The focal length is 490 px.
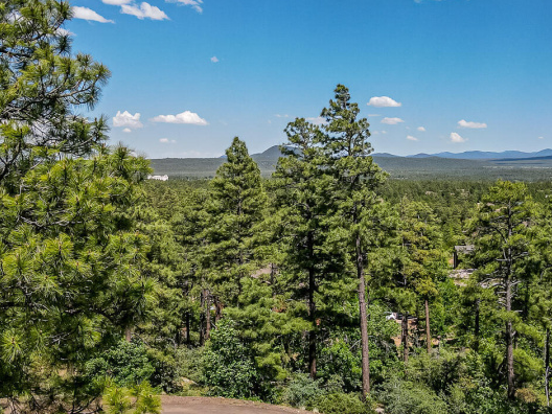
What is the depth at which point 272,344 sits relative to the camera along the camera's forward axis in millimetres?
20400

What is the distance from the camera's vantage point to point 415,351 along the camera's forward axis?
1157 inches

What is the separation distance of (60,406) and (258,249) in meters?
16.3

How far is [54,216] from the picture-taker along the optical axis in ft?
18.8

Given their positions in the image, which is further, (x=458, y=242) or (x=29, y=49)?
(x=458, y=242)

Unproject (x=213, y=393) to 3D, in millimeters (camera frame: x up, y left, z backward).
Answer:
(-7562, 2511, -19590)

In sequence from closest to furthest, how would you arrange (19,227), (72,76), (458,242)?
1. (19,227)
2. (72,76)
3. (458,242)

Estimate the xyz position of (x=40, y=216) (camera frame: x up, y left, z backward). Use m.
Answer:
(-0.12, 2.69, -5.64)

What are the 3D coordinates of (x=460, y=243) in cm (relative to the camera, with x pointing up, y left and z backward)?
(-174, -882, -2328)

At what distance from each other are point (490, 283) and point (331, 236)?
8.01 metres

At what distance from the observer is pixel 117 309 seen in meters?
6.64

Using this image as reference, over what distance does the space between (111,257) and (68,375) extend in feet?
6.62

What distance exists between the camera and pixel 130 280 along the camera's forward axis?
643 centimetres

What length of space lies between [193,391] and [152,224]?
7.64 m

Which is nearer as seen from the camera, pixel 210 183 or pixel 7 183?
pixel 7 183

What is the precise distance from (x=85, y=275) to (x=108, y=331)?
1404 mm

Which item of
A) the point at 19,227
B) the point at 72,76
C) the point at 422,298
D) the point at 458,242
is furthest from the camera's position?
the point at 422,298

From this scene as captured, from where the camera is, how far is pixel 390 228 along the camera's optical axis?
20.5m

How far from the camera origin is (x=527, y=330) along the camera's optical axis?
1938 cm

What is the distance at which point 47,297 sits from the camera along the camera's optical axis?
5383 millimetres

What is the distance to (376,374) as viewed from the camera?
2287 centimetres

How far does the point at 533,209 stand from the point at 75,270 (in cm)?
1977
